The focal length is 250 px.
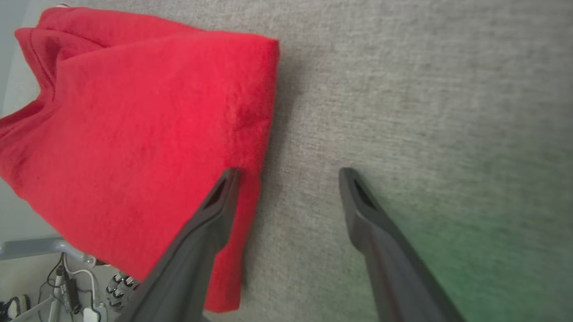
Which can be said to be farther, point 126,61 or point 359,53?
point 126,61

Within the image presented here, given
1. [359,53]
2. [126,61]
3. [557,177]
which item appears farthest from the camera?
[126,61]

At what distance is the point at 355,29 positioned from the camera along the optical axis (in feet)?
0.335

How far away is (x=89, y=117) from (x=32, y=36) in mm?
81

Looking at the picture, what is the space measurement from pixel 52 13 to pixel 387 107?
248 mm

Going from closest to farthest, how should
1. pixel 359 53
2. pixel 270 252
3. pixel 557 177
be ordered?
pixel 557 177, pixel 359 53, pixel 270 252

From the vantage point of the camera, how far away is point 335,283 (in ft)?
0.354

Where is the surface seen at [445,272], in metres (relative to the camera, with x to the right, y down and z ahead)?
(0.057, 0.040, 0.088)

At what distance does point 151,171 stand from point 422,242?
0.456 feet

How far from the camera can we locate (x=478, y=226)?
0.082m

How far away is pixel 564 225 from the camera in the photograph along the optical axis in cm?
7.1

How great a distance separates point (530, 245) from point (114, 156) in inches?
8.00

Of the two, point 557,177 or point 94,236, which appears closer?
point 557,177

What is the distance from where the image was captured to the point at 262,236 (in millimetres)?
125

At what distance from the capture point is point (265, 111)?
111mm

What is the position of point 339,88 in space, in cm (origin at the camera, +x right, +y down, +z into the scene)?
(2.2, -3.1, 10.5)

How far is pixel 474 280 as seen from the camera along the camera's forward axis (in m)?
0.083

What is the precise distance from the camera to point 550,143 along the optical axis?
7.3cm

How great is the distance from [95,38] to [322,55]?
0.162 metres

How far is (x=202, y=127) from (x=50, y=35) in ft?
0.500

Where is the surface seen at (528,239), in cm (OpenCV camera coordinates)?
(7.7, 2.5, 7.6)

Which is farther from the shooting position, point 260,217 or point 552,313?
point 260,217

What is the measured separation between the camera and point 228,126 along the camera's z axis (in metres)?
0.117
